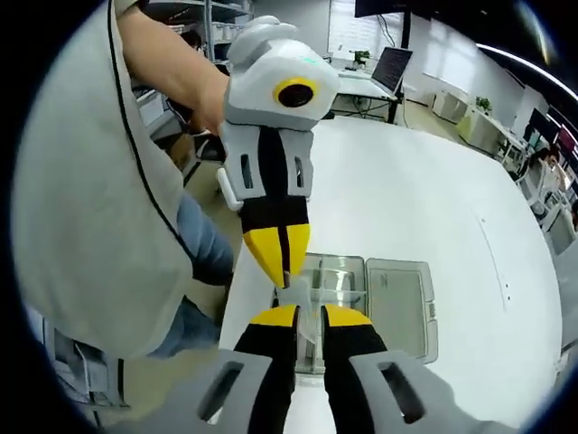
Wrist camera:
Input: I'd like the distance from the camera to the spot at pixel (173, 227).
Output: About 24.5 cm.
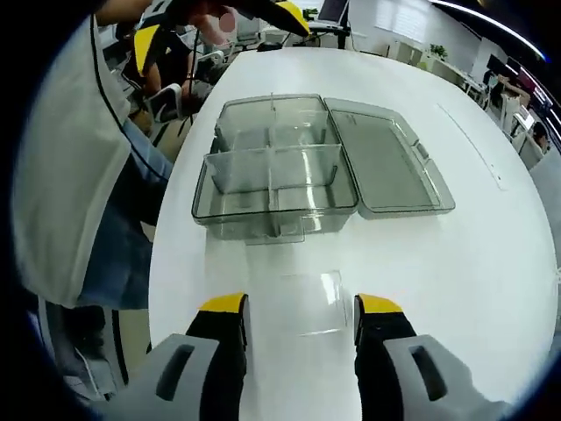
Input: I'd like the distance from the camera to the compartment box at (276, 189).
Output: About 18.0 cm.
